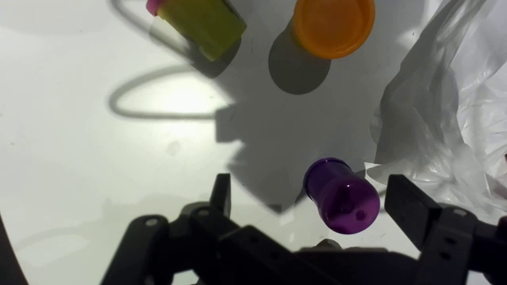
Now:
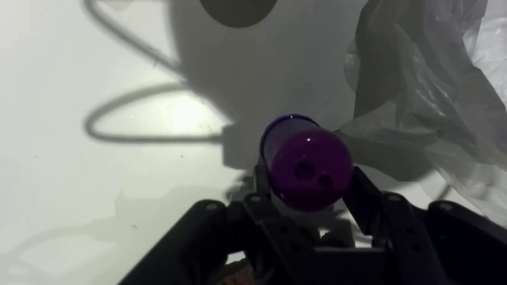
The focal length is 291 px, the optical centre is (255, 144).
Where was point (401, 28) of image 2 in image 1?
[417, 111]
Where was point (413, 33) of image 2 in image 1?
[425, 117]
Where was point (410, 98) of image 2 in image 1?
[421, 161]
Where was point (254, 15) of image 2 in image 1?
[308, 87]
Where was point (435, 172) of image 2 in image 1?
hidden
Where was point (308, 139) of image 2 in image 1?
[348, 185]
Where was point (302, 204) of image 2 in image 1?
[342, 230]
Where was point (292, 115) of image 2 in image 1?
[327, 159]
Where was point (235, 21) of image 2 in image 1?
[294, 90]
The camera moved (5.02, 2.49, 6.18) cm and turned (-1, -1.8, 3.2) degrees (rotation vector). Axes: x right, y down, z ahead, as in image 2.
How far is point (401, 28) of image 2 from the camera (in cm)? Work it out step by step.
Same point in image 1: (417, 111)
Lens distortion: small
Without the rotation = (417, 111) rotated by (1, 1.8, -3.2) degrees = (427, 96)
Shift in y = 96 − 28 = 68 px
Pixels from centre = 96 − 144 = -48 px
Depth = (focal length × move down − pixels from centre × move ahead) ÷ shift = (291 × 2.49 − (-48) × 6.18) ÷ 68 = (724.59 − (-296.64)) ÷ 68 = 1021.23 ÷ 68 = 15.0 cm
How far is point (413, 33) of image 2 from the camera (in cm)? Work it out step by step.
Same point in image 1: (425, 117)
Lens distortion: small
Without the rotation = (425, 117) rotated by (1, 1.8, -3.2) degrees = (436, 101)
Shift in y = 101 − 33 = 68 px
Pixels from centre = 101 − 144 = -43 px
Depth = (focal length × move down − pixels from centre × move ahead) ÷ shift = (291 × 2.49 − (-43) × 6.18) ÷ 68 = (724.59 − (-265.74)) ÷ 68 = 990.33 ÷ 68 = 14.6 cm
